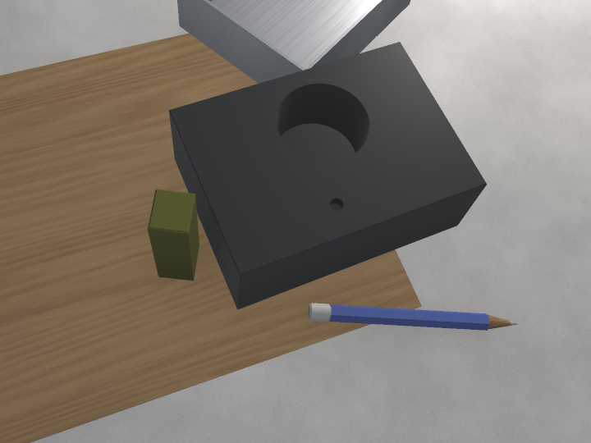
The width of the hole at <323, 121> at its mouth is 4.7 cm.
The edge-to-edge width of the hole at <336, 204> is 0.7 cm.
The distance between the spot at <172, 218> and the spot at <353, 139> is 12.2 cm.
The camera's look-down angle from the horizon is 64°.
